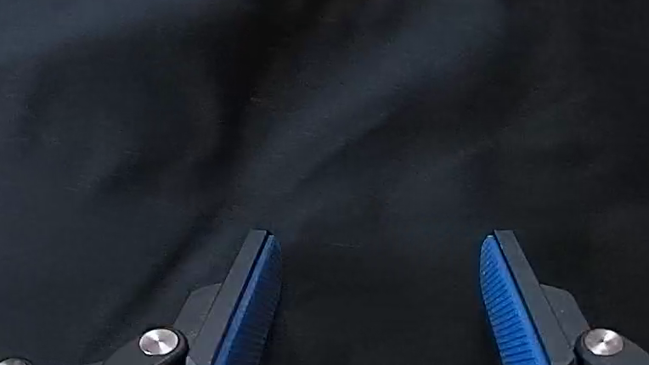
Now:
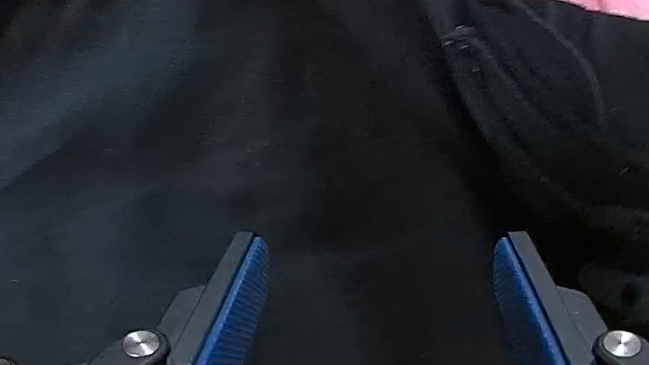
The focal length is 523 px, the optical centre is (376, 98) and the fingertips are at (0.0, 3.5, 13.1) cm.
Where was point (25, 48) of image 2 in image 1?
[341, 31]
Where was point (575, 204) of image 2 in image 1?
out of view
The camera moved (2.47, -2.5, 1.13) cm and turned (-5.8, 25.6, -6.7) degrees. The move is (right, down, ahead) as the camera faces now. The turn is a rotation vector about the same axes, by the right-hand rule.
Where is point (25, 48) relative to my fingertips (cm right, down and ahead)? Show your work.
Match in image 1: (341, 31)
Lens distortion: too large to triangulate
Estimated depth ≈ 13.4 cm
Right of the camera ≈ -10.8 cm
Down from the camera ≈ -1.5 cm
Offset = (right, down, depth) − fingertips = (-10.8, -1.5, 13.4) − (0.0, 3.5, 13.1) = (-10.8, -5.0, 0.3) cm
Is that point where the fingertips would close? no
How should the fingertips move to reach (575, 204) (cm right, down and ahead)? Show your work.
Match in image 1: out of view, so can't triangulate
Estimated depth ≈ 20.2 cm
Right of the camera ≈ 8.2 cm
Down from the camera ≈ 4.4 cm
Offset = (right, down, depth) − fingertips = (8.2, 4.4, 20.2) − (0.0, 3.5, 13.1) = (8.2, 0.9, 7.1) cm
Is that point where the fingertips would close? no
